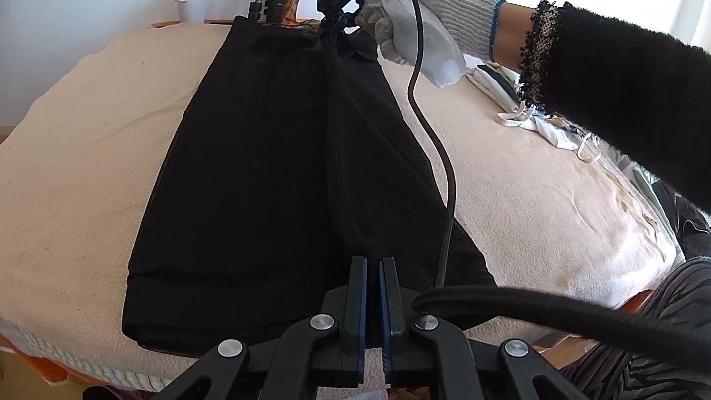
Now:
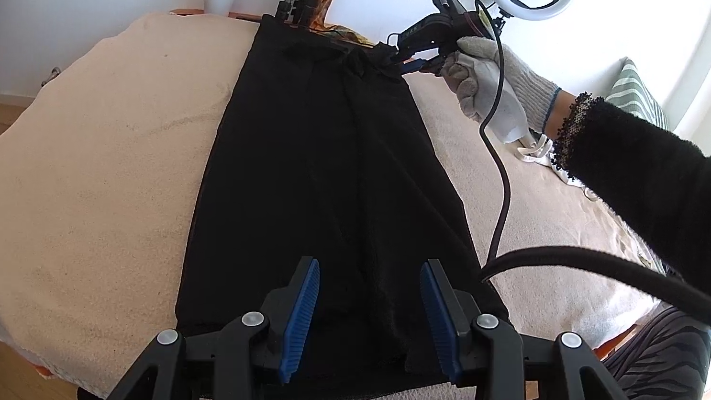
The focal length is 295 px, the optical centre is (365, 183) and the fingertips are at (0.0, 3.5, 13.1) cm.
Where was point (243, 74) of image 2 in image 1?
[212, 68]
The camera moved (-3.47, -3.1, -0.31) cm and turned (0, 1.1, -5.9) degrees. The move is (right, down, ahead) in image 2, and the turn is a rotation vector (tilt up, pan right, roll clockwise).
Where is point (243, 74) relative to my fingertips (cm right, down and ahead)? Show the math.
Match in image 1: (212, 68)
Lens distortion: too large to triangulate
Depth: about 28.4 cm
Right of the camera: about -13.2 cm
Down from the camera: about -11.9 cm
Offset = (right, down, depth) - fingertips = (-13.2, -11.9, 28.4) - (0.0, 3.5, 13.1) = (-13.2, -15.4, 15.3) cm
Would closing now pinch that exact spot? no
